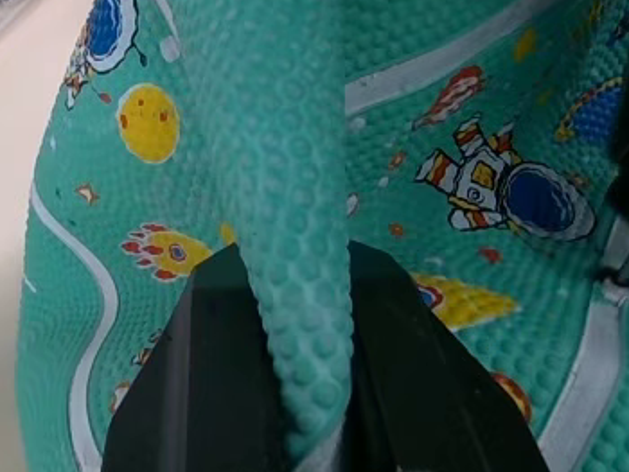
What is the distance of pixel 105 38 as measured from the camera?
106 mm

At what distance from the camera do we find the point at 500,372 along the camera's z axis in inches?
4.26

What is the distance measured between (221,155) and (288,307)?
16 millimetres

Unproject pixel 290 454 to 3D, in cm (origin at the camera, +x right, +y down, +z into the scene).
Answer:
(-0.2, 1.9, 6.2)

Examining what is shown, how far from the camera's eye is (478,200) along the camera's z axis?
0.13 m

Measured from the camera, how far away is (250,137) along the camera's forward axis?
68mm

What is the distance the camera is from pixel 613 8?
0.14m

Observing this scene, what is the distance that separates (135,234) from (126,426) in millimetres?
63

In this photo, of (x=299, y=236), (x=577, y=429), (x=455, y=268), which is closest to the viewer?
(x=299, y=236)

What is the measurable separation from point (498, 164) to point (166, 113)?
0.06m

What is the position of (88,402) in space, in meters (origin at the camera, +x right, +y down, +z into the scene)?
(-0.038, 0.028, 0.116)

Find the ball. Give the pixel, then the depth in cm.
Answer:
(396, 67), 10.7 cm

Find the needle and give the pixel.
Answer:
(615, 255)

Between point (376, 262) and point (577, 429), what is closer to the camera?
point (376, 262)

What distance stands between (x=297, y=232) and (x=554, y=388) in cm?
5.9

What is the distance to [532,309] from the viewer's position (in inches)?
4.80

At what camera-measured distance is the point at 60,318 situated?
0.13 m

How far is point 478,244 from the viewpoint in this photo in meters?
0.13

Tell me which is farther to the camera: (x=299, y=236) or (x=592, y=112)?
(x=592, y=112)
